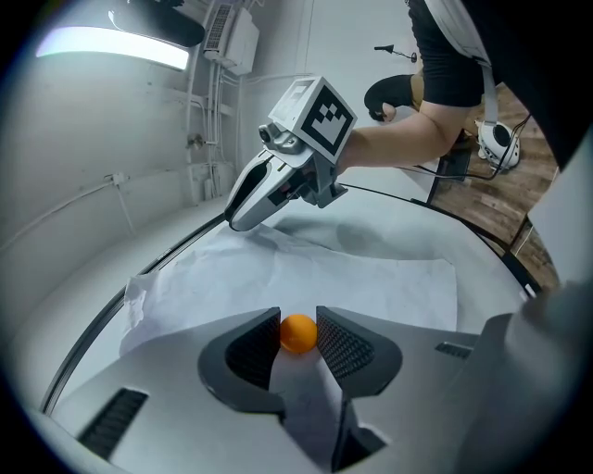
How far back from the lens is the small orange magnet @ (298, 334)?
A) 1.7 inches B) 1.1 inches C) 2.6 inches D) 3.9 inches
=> D)
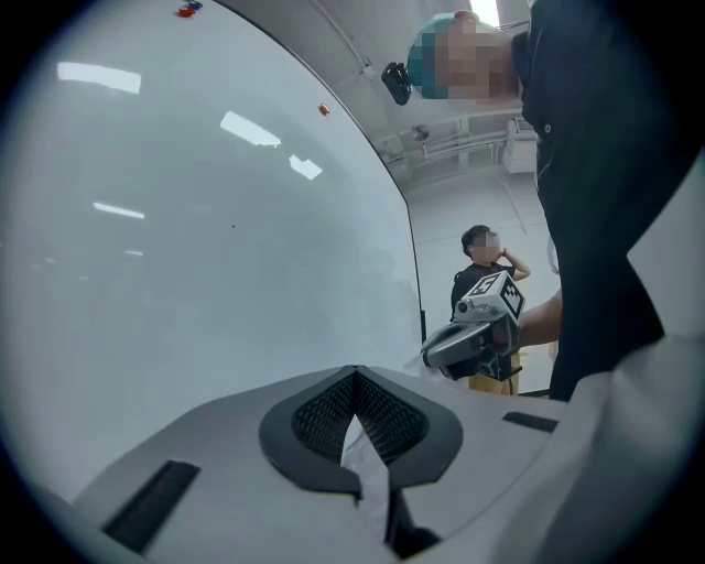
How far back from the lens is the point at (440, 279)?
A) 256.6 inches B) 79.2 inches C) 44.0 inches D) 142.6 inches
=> B)
